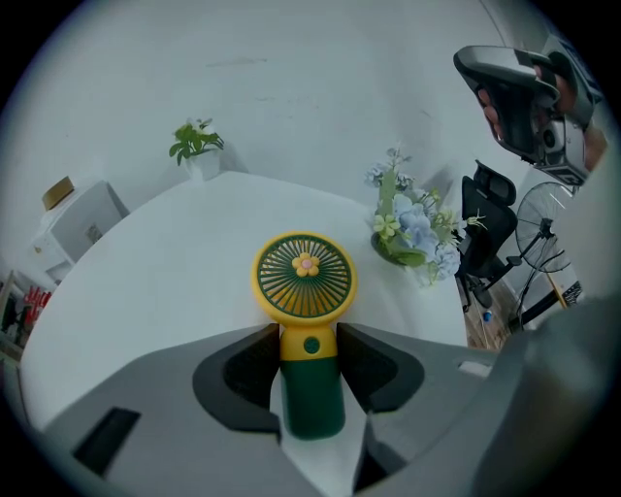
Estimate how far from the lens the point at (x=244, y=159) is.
About 16 in.

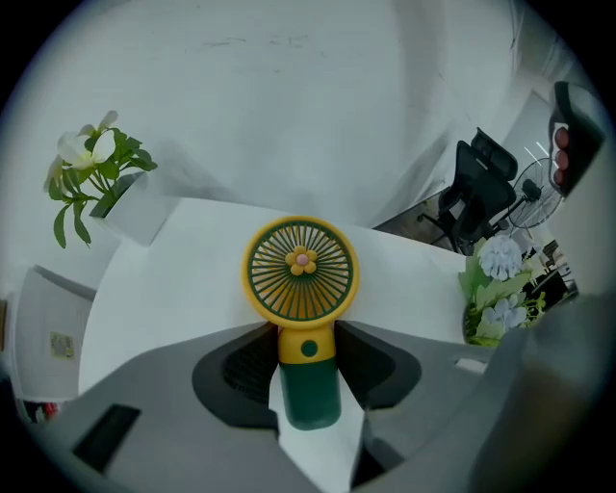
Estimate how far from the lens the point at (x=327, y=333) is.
About 4 in.

